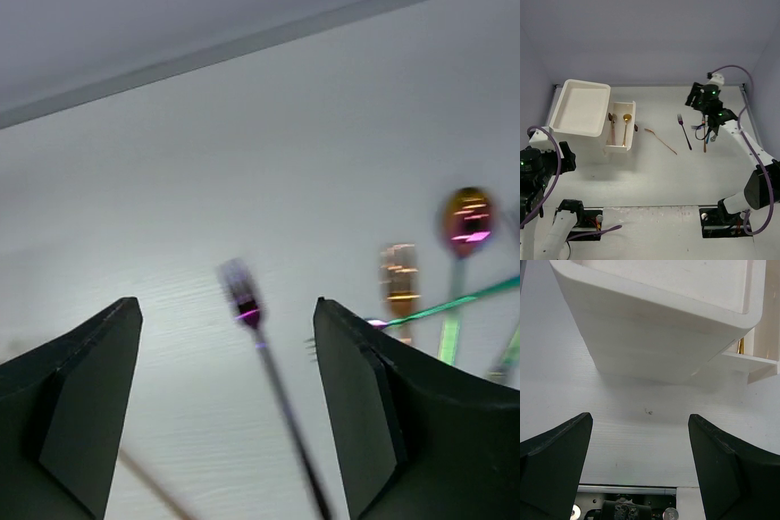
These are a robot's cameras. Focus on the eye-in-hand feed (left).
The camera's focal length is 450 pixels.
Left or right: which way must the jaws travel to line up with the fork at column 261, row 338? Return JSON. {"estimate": "right"}
